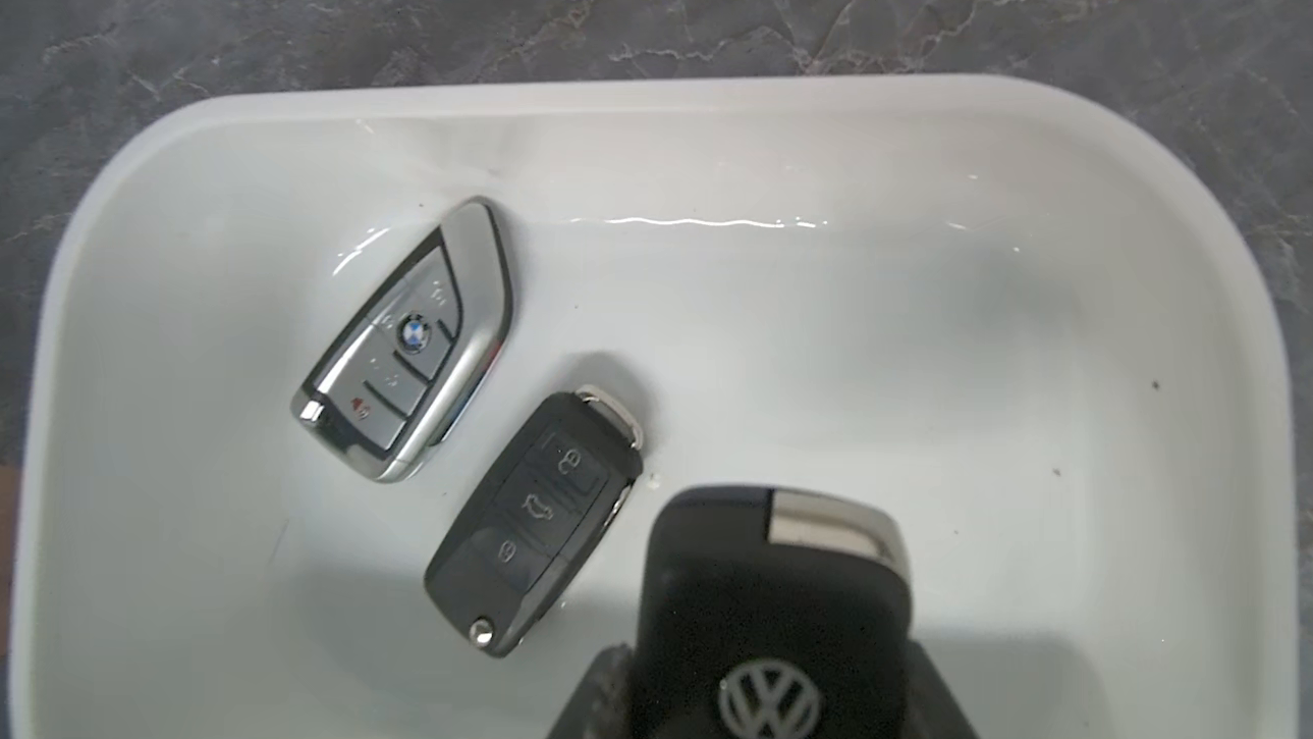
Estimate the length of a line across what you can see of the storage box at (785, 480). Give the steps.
Actual size ≈ 24.9 cm
Edges: (24, 480), (1292, 480)
Size in the image = 1292 - 24 = 1268 px
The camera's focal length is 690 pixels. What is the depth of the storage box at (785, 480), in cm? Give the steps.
Depth = focal length × actual size / size in the image = 690 × 24.9 / 1268 = 13.5 cm
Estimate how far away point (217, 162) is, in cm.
16.0
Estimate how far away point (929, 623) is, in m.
0.170
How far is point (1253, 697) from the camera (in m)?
0.103
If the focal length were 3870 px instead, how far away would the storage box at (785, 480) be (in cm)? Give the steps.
Depth = focal length × actual size / size in the image = 3870 × 24.9 / 1268 = 76.0 cm
